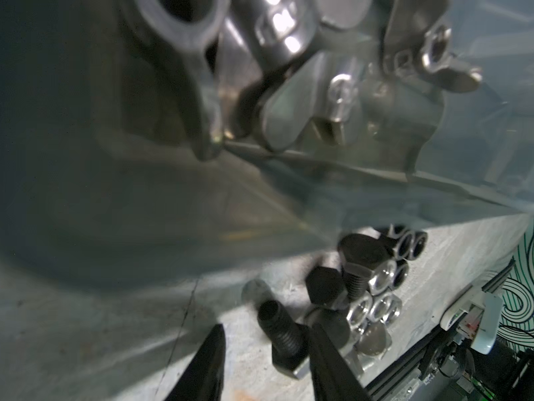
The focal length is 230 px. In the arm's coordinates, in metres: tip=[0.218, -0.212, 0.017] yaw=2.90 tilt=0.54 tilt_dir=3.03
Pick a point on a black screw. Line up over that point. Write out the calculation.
Black screw: at (281, 342)
Spot straight below the gripper: (259, 326)
Offset right in the picture ≈ 0.008 m
Offset up in the picture ≈ -0.008 m
Picture right, in the arm's axes = (cos(yaw), sin(yaw)) = (cos(2.90), sin(2.90)) = (-0.971, 0.239)
Picture up, in the arm's axes = (-sin(yaw), cos(yaw)) = (-0.239, -0.971)
Move = offset right × picture right + offset up × picture up = 0.008 × (-0.971, 0.239) + (-0.008) × (-0.239, -0.971) = (-0.006, 0.010) m
New position = tip + move = (0.218, -0.212) + (-0.006, 0.010) = (0.212, -0.202) m
Distance to move = √((-0.006)² + 0.010²) = 0.012 m
Lined up before moving (within 0.02 m)? 0.012 < 0.02, so yes
